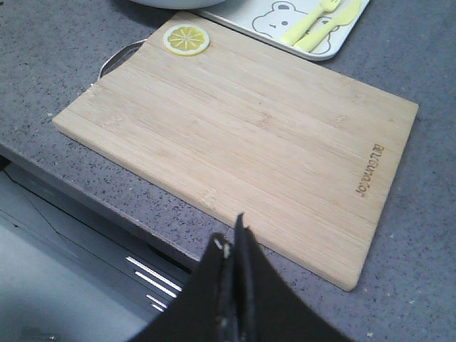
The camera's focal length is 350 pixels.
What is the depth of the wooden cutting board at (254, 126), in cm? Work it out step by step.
Physical size: about 32.1 cm
Opposite edges: (131, 58), (385, 199)
Apparent size = sqrt((385 - 131)^2 + (199 - 58)^2) = 291 px
Depth = focal length * physical size / apparent size = 350 * 32.1 / 291 = 38.6 cm
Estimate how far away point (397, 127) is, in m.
0.385
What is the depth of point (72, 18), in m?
0.463
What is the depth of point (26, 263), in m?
1.030
